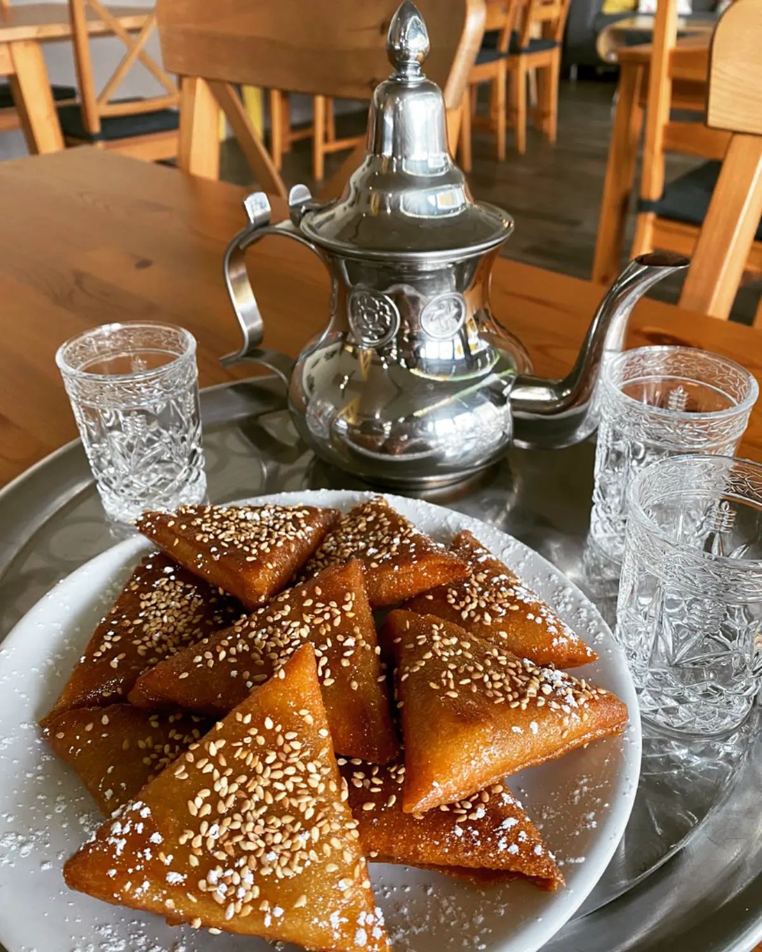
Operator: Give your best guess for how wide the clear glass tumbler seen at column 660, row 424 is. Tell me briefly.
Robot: Somewhere near 6.2 centimeters.
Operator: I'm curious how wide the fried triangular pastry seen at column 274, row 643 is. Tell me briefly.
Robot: That'd be about 6.1 centimeters.
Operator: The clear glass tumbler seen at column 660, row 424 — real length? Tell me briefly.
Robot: Roughly 9.2 centimeters at its longest.
